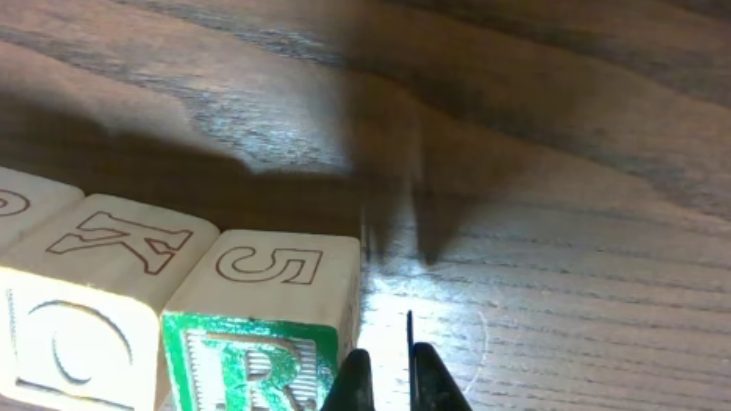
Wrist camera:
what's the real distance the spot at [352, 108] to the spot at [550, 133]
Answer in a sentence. I'd say 4 centimeters.
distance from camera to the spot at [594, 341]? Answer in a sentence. The depth is 11 centimeters.
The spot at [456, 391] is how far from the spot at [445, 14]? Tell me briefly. approx 6 centimeters
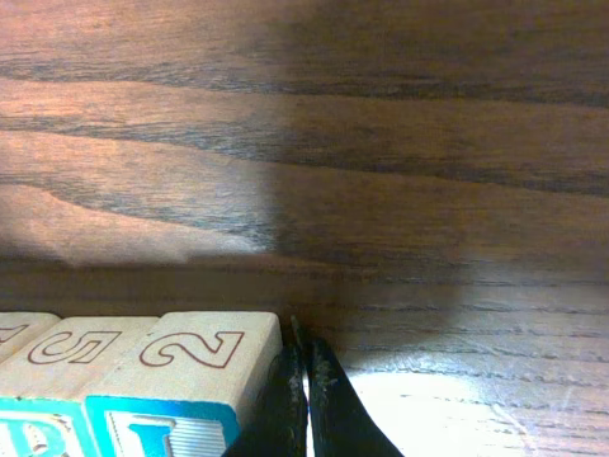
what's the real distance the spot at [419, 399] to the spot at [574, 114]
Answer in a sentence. I'd say 7 centimeters.
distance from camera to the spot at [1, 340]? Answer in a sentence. The depth is 10 centimeters.
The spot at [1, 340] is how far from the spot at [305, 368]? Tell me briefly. approx 7 centimeters
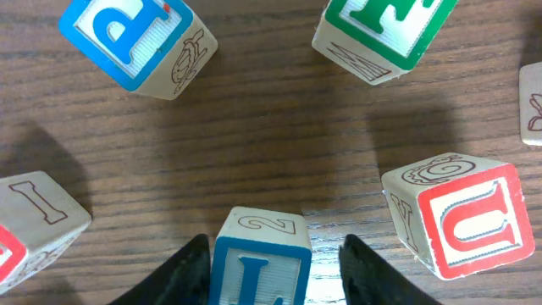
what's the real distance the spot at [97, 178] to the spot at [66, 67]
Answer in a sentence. I'd say 5 centimeters.
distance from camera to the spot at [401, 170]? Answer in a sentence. The depth is 11 centimeters.
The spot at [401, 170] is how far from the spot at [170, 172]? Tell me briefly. approx 9 centimeters
